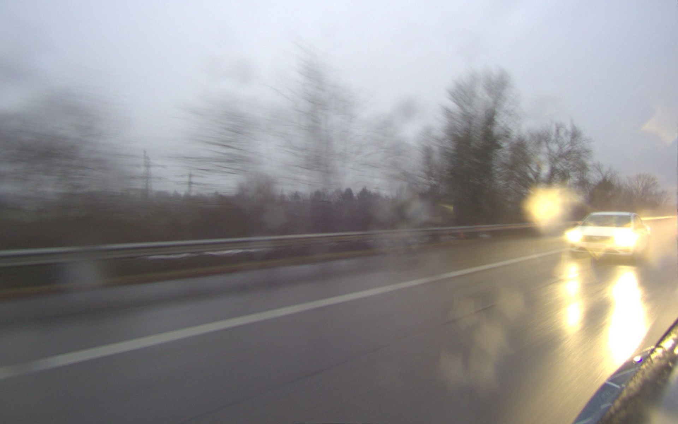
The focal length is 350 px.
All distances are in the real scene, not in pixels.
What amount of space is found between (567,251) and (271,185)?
34.4 feet

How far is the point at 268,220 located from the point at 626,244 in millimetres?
11852

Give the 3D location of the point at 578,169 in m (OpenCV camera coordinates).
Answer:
(24.07, -3.61, 34.56)

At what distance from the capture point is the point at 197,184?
46.0 ft

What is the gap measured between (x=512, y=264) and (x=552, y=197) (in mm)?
35566

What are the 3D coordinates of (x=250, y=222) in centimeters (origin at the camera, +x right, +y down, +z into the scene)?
(-334, 56, 1394)

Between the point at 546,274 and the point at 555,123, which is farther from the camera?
the point at 555,123

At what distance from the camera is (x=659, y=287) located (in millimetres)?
6966

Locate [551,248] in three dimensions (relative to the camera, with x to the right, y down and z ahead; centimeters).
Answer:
(869, 155, 1405)

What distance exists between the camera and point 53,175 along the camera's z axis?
10427mm

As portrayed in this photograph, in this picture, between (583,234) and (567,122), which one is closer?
(583,234)

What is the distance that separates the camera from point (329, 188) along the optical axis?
19.0 metres

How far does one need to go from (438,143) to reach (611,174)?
45050 millimetres

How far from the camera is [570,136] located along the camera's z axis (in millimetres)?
39762

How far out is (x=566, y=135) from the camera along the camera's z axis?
39683 millimetres

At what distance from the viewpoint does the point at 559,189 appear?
38.6 m

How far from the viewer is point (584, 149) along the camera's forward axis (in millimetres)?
34738

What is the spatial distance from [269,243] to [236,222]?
316cm

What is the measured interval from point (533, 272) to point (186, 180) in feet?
41.3

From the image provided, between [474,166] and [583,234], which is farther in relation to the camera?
[474,166]

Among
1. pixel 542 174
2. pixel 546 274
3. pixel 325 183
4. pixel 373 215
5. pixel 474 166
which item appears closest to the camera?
pixel 546 274

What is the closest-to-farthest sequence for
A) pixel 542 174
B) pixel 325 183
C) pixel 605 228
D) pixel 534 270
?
pixel 534 270 < pixel 605 228 < pixel 325 183 < pixel 542 174

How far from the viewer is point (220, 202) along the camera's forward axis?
1348cm
